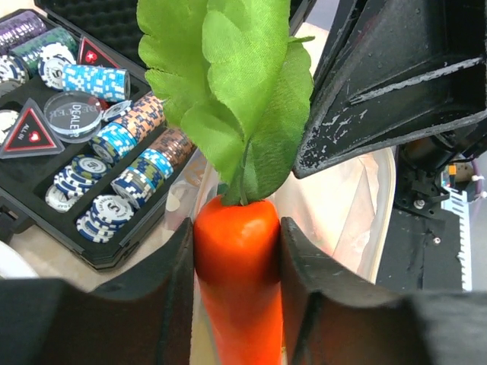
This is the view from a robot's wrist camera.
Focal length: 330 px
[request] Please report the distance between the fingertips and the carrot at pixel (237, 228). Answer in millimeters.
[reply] 27
